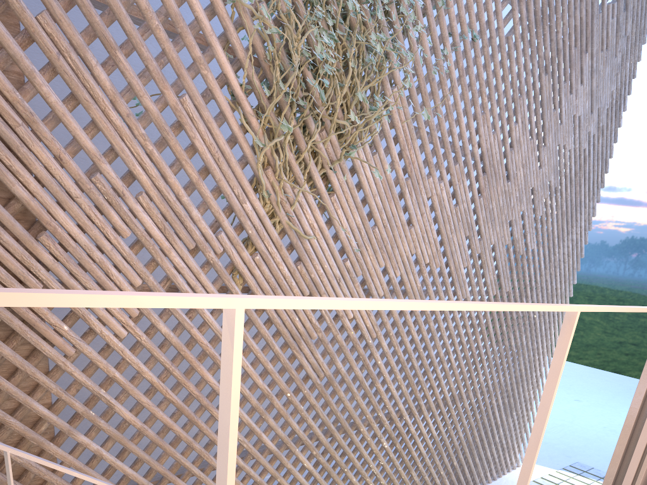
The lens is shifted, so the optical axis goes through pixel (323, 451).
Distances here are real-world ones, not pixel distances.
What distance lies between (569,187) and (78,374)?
12.7 feet

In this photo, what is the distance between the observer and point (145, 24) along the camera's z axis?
153cm

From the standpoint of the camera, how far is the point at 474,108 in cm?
276

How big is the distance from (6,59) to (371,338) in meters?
1.82

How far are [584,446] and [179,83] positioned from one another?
5923mm

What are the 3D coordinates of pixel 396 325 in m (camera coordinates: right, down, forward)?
(0.41, -0.70, 2.91)

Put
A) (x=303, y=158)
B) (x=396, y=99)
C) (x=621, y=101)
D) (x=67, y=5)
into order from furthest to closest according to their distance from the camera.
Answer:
(x=621, y=101) → (x=396, y=99) → (x=303, y=158) → (x=67, y=5)

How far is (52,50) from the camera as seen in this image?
1331mm

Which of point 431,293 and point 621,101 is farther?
point 621,101

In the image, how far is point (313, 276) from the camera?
2.29 m

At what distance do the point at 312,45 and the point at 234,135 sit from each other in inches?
18.7

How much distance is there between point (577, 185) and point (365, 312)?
8.57 ft

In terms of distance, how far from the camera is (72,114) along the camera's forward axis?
8.71ft

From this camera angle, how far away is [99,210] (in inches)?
63.1

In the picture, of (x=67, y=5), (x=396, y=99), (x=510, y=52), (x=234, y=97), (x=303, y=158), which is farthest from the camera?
(x=510, y=52)

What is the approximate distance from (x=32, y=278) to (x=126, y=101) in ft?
1.99

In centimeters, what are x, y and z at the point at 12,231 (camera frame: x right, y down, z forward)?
(-84, -60, 141)

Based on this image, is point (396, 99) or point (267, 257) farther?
point (396, 99)

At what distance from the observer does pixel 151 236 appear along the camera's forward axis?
1.71 m

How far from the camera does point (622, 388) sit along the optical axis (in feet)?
31.8

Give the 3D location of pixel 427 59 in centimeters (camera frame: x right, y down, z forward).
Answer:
(47, -177, 235)

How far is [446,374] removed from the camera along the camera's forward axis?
351 centimetres

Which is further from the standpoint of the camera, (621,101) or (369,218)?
(621,101)
